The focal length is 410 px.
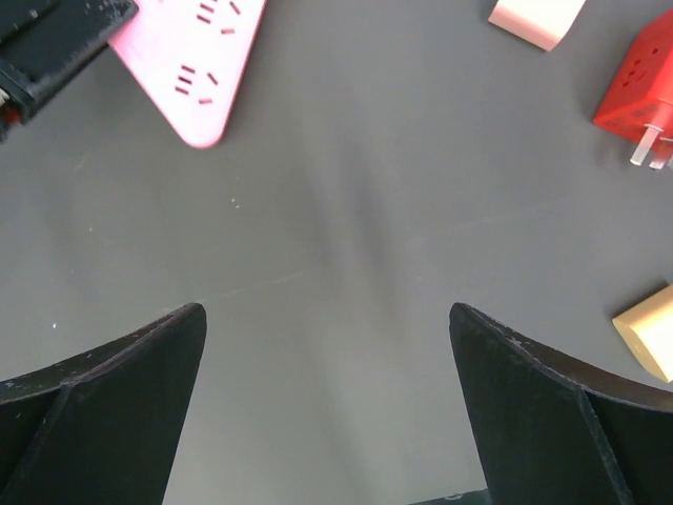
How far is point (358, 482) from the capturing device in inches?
11.55

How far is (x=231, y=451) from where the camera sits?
0.989 feet

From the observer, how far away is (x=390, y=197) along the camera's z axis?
10.65 inches

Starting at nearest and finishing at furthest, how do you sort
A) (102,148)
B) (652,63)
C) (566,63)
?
(652,63) < (566,63) < (102,148)

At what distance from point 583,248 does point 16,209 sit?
1.302 ft

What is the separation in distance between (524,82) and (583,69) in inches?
1.39

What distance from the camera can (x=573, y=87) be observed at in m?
0.252

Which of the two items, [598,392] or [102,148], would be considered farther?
[102,148]

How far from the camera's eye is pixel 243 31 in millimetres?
248

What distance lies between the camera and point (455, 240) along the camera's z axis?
269mm

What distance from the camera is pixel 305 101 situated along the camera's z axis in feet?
0.887

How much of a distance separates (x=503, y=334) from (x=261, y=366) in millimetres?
214

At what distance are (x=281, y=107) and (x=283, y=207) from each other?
0.066m

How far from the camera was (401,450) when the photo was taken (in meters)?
0.287

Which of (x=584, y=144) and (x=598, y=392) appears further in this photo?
(x=584, y=144)

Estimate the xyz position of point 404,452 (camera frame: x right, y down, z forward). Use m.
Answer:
(0.048, 0.138, 0.287)

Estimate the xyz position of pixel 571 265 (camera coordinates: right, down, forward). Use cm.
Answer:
(15.1, 0.6, 26.2)

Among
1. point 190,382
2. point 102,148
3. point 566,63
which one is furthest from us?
point 102,148

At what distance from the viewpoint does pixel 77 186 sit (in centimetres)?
29.4

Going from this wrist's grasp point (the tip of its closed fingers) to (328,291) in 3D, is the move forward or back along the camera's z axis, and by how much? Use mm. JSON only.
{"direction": "forward", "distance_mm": 132}

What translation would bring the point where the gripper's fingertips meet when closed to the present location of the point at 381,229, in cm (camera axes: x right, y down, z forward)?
(3.3, -3.7, 12.4)

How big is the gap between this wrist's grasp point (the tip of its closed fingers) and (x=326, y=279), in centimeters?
13.2

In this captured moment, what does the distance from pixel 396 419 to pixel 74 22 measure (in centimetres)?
29.8

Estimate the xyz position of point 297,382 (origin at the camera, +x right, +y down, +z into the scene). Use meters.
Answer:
(-0.028, 0.089, 0.290)

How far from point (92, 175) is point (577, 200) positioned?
1.081ft

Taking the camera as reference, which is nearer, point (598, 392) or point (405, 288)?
point (598, 392)

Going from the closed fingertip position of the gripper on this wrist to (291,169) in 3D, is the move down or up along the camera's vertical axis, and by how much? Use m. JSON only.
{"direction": "up", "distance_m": 0.078}
